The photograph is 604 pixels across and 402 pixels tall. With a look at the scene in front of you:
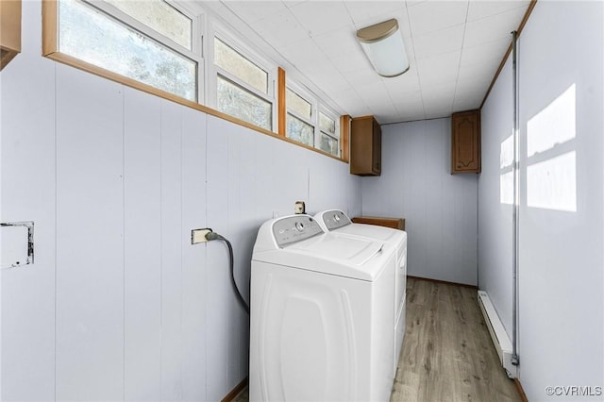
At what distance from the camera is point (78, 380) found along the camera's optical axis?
1.01m

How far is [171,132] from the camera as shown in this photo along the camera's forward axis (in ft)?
4.36

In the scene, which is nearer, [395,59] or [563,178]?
[563,178]

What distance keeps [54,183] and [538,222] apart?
7.54ft

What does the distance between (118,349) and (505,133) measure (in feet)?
9.75

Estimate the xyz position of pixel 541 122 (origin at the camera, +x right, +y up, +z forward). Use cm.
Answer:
(130, 43, 143)

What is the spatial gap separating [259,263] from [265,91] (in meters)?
1.45

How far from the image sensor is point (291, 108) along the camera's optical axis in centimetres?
259

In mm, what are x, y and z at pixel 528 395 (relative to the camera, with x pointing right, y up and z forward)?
(1403, -1205, 1622)

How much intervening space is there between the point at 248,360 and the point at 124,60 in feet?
6.47

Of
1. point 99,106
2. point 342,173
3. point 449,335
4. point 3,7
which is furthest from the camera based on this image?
point 342,173

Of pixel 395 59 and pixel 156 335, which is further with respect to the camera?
pixel 395 59

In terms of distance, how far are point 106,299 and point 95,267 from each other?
148mm

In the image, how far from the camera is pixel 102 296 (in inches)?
42.4

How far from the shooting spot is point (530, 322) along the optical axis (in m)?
1.62

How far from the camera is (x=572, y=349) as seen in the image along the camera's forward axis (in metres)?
1.14

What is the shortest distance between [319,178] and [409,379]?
6.34ft

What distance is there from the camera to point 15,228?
0.85 m

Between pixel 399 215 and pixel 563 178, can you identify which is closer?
pixel 563 178

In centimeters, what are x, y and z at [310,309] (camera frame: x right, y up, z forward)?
(5, -57, 137)

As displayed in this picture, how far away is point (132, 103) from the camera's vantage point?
1.17m

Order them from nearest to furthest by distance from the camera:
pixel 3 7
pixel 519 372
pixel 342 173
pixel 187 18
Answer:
pixel 3 7 < pixel 187 18 < pixel 519 372 < pixel 342 173

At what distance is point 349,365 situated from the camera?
4.19ft
